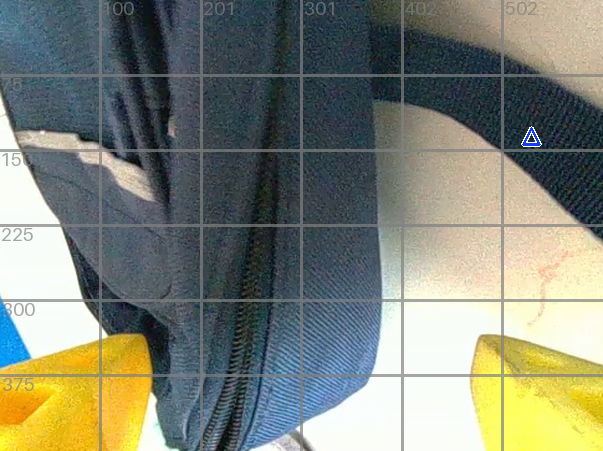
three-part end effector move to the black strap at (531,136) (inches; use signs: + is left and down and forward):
[-2.0, -1.2, 1.5]
